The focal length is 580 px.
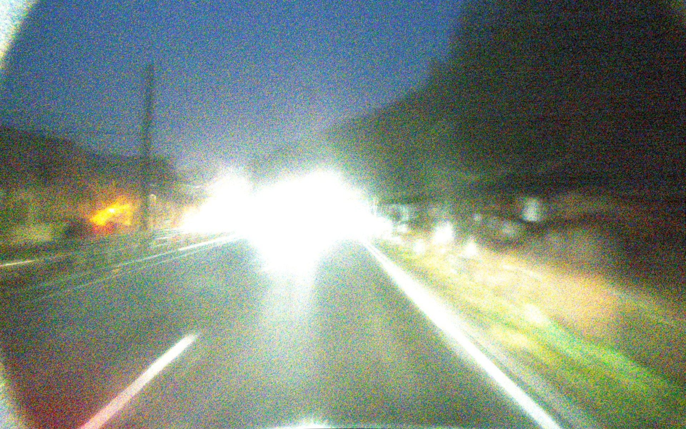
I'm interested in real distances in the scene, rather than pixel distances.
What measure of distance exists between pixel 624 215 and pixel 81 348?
19.3 feet

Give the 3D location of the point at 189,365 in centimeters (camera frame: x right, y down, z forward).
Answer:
(-164, 151, 594)

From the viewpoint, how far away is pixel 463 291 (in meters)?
10.6

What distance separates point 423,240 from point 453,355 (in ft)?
39.7

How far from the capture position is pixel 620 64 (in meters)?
15.2

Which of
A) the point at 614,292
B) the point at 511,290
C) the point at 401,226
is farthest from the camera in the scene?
the point at 401,226

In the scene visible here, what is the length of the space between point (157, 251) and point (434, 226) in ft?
33.6

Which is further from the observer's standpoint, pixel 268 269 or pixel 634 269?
pixel 268 269

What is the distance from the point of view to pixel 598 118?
1615 centimetres

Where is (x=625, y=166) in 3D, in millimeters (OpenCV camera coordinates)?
(5670, -868, 11802)

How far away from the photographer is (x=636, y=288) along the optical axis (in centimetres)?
547

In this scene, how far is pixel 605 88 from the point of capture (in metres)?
15.5

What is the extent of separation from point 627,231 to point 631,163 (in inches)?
260

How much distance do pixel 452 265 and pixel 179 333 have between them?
8.04m

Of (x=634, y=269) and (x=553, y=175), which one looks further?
(x=553, y=175)

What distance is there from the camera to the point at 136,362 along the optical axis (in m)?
5.87

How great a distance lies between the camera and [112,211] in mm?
27575

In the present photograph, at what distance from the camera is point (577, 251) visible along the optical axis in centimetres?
703

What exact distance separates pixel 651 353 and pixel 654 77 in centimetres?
1168

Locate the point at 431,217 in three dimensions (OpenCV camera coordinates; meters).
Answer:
(2.60, 0.19, 18.04)

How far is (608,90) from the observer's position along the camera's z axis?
15.8m

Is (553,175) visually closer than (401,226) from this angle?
Yes

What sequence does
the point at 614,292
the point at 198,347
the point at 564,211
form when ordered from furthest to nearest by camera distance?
the point at 564,211 → the point at 198,347 → the point at 614,292
